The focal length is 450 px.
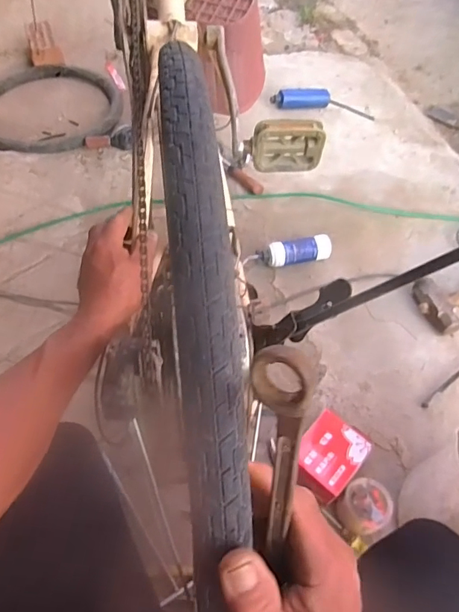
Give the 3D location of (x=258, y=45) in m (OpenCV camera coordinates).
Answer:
(0.079, -0.719, 1.252)

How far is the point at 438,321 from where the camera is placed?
1062 millimetres

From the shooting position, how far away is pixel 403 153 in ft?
4.96

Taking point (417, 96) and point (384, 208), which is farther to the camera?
point (417, 96)

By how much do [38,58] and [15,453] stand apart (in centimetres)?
174.3

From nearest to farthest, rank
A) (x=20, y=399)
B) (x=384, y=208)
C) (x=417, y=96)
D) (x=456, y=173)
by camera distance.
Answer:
(x=20, y=399)
(x=384, y=208)
(x=456, y=173)
(x=417, y=96)

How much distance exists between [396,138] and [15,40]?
5.132 feet

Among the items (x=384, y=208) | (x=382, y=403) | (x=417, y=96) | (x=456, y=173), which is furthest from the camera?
(x=417, y=96)

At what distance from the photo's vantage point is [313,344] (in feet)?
3.39

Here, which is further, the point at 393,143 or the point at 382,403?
the point at 393,143

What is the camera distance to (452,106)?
180.6 centimetres

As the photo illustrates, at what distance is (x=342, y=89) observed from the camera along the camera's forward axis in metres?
1.71

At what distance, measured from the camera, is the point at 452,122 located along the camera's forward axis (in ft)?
5.77

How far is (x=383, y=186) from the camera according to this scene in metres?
1.36

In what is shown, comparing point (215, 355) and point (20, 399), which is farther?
point (20, 399)

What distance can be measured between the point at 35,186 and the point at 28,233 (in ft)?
0.61

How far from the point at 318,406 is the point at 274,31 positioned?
1.94 metres

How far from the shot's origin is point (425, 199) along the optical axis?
1.38 m

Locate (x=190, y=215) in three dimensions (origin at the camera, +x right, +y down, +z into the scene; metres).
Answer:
(-0.020, -0.046, 0.229)

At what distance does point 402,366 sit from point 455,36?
5.761ft

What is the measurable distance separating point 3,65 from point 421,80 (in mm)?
1695

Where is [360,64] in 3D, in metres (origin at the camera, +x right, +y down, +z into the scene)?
(0.548, -1.009, 1.898)

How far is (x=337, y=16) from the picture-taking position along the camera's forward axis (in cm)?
221.5
